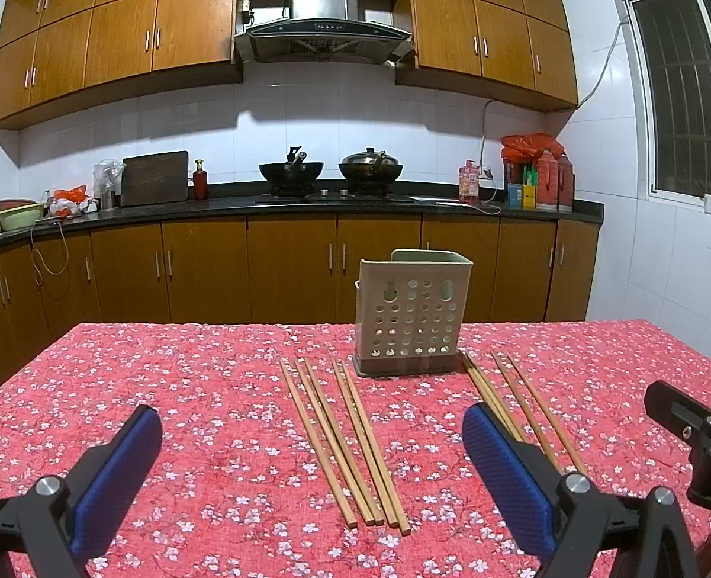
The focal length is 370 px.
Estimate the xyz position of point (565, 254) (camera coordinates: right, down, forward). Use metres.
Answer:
(1.165, -0.199, 1.773)

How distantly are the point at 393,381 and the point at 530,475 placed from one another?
14.14 inches

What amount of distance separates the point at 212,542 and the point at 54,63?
230.4cm

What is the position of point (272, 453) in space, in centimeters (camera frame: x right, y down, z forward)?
(-7.1, 14.6, 29.4)

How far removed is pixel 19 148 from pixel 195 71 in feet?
4.778

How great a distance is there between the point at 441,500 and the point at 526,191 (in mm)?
2154

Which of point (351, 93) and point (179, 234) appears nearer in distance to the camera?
point (179, 234)

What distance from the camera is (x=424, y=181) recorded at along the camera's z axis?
6.927 feet

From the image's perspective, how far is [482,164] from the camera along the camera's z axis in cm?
214.4

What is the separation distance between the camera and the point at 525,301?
5.923 feet

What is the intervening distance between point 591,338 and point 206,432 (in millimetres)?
642

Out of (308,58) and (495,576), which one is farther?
(308,58)

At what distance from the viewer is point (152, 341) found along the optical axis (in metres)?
0.484

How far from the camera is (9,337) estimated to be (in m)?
1.054

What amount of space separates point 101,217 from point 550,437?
1.787 metres

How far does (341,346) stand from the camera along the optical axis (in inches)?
20.26

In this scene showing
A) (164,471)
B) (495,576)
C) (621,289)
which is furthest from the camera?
(621,289)

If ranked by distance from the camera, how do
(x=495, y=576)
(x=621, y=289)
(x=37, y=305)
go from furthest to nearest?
1. (x=621, y=289)
2. (x=37, y=305)
3. (x=495, y=576)

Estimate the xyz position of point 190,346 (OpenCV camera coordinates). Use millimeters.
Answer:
(-236, 81, 482)

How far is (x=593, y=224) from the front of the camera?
176.7 centimetres

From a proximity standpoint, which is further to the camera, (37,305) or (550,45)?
(550,45)

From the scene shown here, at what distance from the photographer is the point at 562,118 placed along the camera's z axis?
1956 millimetres

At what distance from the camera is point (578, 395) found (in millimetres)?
387
